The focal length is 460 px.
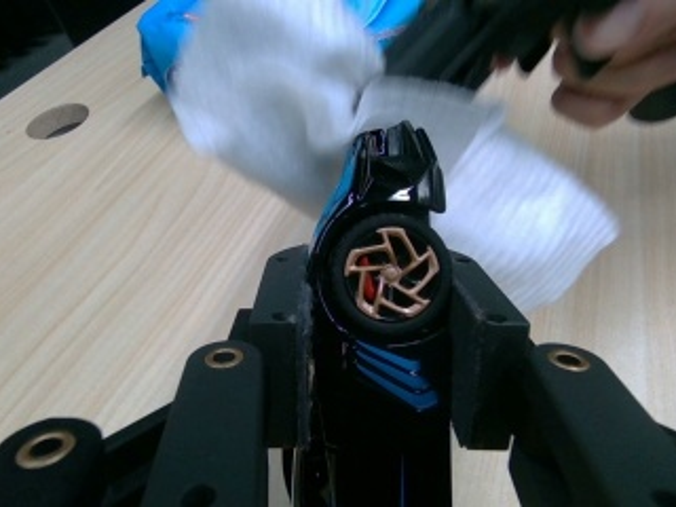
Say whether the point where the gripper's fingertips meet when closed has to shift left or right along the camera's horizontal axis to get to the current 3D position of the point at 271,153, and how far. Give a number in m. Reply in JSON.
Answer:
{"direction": "left", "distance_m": 0.026}

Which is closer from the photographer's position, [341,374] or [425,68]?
[341,374]

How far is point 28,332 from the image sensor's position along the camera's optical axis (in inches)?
8.94

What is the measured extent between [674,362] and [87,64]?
0.488m

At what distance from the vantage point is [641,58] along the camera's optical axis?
0.154 m

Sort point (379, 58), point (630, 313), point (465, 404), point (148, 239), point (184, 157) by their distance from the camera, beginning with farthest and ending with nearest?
point (184, 157)
point (148, 239)
point (630, 313)
point (379, 58)
point (465, 404)

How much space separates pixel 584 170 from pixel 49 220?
325mm

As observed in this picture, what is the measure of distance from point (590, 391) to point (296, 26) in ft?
0.339

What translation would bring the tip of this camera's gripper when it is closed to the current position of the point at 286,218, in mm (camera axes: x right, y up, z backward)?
(-37, 28, -150)

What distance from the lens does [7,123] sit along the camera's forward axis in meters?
0.362

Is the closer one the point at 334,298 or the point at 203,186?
the point at 334,298

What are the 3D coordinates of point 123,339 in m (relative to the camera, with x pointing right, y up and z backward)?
(-0.104, -0.042, -0.220)

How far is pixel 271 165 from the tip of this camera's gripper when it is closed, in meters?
0.045

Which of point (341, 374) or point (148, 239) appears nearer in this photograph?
point (341, 374)

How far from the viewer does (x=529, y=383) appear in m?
0.069

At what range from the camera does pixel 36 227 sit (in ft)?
0.911

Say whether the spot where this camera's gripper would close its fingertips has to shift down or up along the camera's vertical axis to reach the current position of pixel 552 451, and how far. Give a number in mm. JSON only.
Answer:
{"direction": "down", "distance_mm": 18}

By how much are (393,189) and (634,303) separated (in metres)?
0.176

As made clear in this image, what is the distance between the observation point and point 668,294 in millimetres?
211

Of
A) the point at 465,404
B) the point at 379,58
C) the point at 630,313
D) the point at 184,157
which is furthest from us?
the point at 184,157

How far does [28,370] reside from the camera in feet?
0.698

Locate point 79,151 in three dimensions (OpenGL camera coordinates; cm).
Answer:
(-18.8, 7.5, -32.7)

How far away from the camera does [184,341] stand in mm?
216

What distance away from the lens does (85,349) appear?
21.8cm

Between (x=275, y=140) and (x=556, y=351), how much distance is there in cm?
8.8

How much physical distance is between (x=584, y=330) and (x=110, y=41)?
0.481m

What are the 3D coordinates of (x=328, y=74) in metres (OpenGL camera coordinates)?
(-0.003, 0.047, -0.120)
